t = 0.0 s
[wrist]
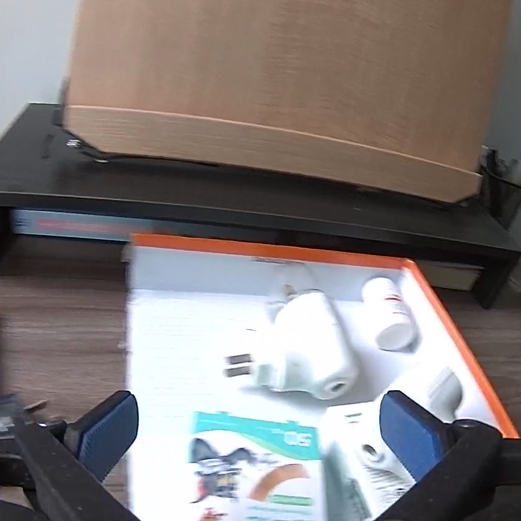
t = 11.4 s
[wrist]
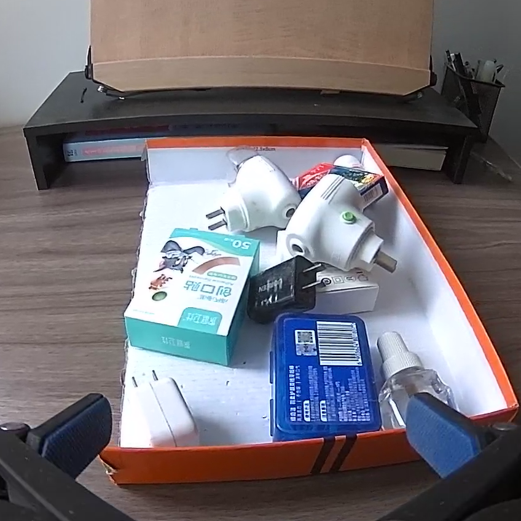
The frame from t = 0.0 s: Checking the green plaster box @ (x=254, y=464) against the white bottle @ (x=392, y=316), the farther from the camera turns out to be the white bottle.
